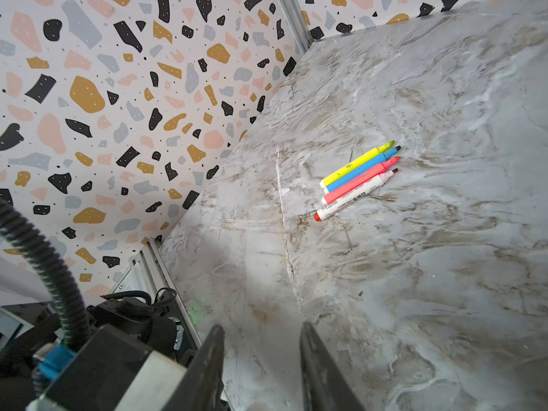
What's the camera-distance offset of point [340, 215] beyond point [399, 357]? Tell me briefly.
By about 11.5 centimeters.
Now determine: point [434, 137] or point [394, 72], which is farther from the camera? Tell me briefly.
Point [394, 72], I'd say.
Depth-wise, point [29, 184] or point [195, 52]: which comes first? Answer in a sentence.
That would be point [29, 184].
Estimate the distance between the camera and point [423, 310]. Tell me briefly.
Roughly 24.7 centimeters.
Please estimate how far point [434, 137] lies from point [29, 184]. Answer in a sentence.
I get 73.8 centimeters.
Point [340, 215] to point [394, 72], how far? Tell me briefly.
29.1 centimeters or so.
